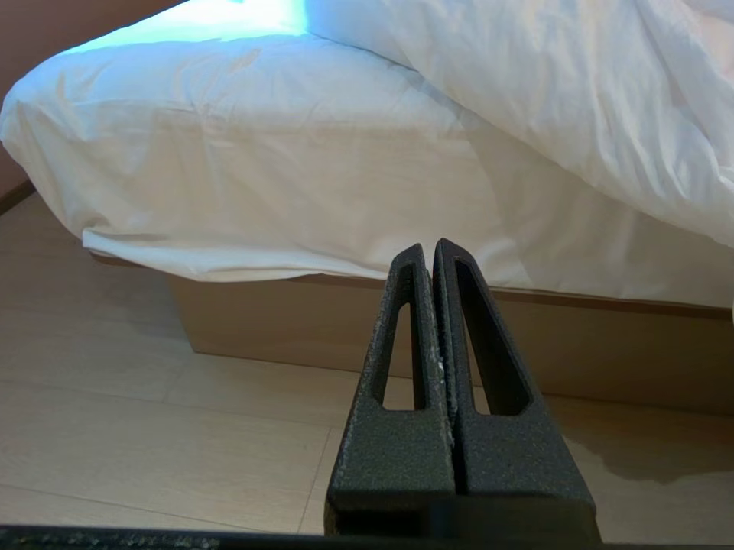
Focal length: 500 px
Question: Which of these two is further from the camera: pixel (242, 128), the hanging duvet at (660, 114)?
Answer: pixel (242, 128)

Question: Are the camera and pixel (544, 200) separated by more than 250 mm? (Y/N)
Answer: Y

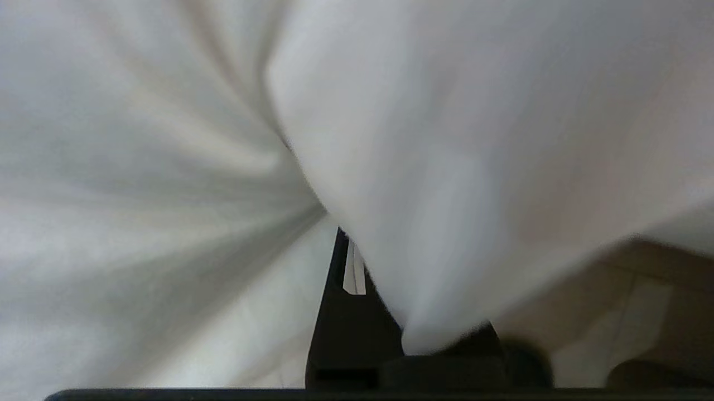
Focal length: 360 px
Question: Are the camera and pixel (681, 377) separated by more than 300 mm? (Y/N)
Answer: Y

